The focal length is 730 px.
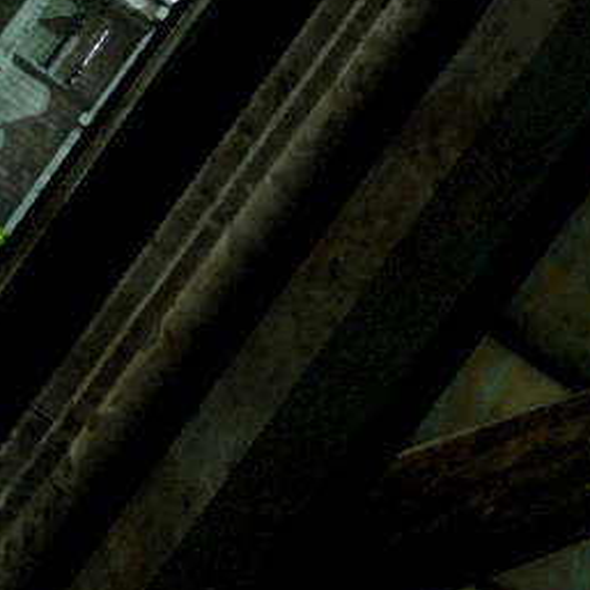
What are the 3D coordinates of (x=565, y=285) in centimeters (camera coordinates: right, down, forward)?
(50, -2, 136)

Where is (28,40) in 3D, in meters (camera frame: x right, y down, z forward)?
(-9.11, -8.77, 24.24)

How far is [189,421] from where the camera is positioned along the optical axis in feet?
3.41

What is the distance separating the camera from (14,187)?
2521 centimetres

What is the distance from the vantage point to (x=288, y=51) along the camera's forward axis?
3.47 ft

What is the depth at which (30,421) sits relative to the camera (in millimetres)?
1120

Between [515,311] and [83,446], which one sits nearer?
[83,446]

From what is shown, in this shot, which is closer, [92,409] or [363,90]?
[363,90]

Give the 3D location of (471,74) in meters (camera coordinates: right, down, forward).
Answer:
(0.23, -0.29, 0.94)

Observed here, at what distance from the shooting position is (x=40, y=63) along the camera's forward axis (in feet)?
80.5

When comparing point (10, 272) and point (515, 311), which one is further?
point (515, 311)

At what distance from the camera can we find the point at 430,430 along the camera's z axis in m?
1.37

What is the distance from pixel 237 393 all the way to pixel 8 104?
86.5 ft

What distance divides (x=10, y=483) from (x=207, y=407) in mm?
351

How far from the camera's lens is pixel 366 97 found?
0.95 metres

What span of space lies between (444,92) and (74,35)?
1039 inches

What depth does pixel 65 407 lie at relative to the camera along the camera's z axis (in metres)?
1.11

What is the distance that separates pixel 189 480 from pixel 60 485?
6.8 inches

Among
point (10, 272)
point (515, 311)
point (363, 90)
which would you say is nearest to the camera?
point (363, 90)

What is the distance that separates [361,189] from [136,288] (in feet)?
1.21

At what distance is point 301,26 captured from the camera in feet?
3.47

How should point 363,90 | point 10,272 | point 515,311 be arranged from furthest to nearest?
1. point 515,311
2. point 10,272
3. point 363,90

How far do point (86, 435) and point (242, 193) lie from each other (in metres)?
0.39
